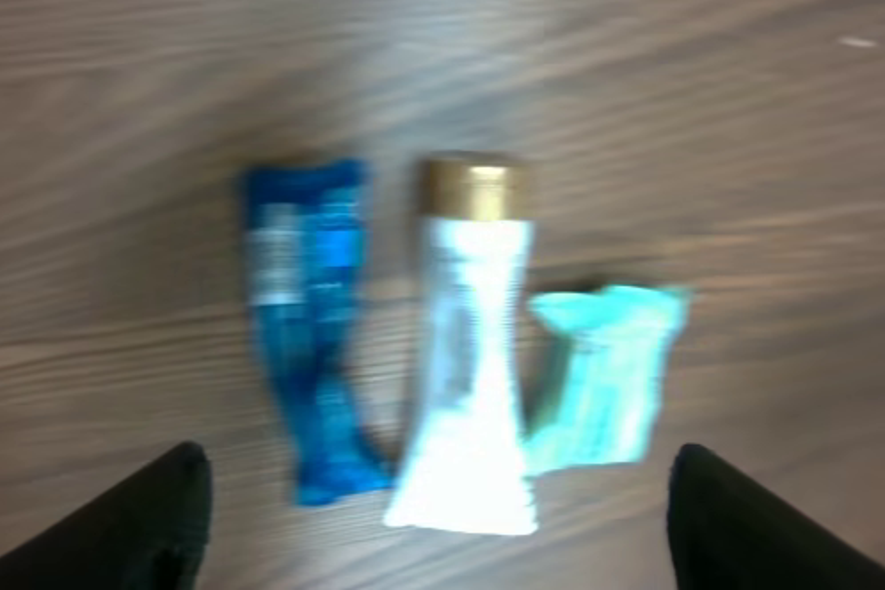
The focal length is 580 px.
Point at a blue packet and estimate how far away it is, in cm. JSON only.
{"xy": [306, 231], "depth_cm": 26.9}
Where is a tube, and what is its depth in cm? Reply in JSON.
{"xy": [462, 493], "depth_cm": 32.0}
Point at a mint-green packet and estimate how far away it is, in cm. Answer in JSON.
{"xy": [613, 326], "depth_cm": 29.1}
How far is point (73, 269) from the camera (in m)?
0.287
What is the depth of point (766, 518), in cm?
7.1
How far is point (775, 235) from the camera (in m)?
0.333
